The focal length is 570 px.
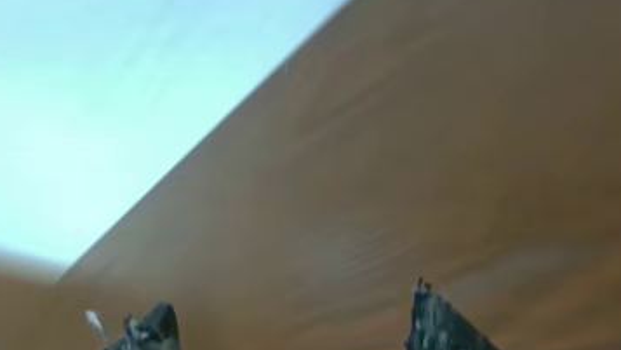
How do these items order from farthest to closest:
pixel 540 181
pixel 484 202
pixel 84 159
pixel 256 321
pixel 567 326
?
pixel 84 159 > pixel 256 321 > pixel 484 202 > pixel 540 181 > pixel 567 326

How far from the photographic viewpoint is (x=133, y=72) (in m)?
0.630

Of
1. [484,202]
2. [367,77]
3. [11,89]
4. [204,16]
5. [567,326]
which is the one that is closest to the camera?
[567,326]

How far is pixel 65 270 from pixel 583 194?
118.6 centimetres

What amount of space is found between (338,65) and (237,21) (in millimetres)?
121

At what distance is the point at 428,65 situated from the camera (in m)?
0.407

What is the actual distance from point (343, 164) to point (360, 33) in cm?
12.3

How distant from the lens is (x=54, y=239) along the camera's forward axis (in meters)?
1.071

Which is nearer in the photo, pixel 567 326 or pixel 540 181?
pixel 567 326

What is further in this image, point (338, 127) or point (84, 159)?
point (84, 159)

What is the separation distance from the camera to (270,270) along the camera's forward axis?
1.663 feet

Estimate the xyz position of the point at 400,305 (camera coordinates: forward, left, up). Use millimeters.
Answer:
(363, -56, -82)

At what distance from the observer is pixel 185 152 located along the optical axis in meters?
0.770

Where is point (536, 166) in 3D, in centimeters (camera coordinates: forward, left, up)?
(30.9, -12.1, 0.5)

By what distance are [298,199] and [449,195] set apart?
179 mm

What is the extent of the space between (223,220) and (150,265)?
0.223m

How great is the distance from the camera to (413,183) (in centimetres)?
38.6

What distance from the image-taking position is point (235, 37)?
22.64 inches

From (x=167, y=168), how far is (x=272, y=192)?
0.315m

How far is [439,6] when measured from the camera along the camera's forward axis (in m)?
0.416

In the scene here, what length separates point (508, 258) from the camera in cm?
30.7

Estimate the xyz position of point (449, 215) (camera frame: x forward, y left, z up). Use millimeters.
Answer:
(351, -84, -24)

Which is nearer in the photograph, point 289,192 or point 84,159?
point 289,192
